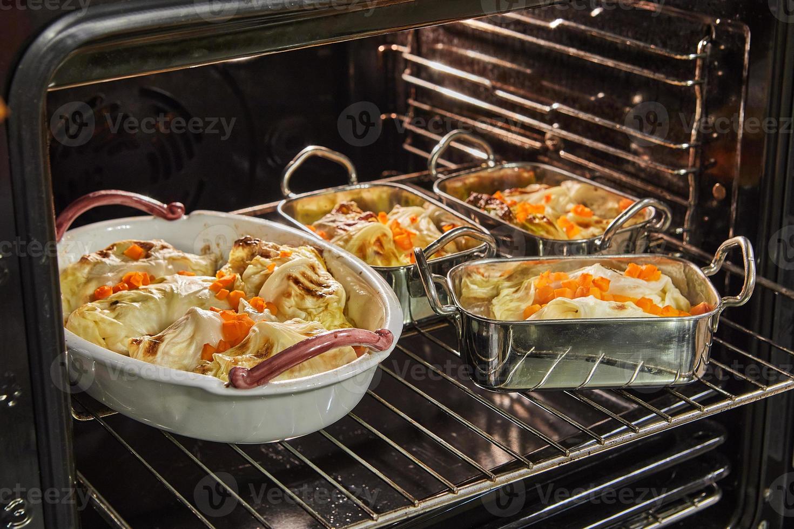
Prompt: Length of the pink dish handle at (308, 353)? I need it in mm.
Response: 121 millimeters.

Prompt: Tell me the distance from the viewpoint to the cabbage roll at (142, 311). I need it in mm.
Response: 1152 millimeters.

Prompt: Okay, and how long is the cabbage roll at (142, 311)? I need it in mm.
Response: 125 millimeters.

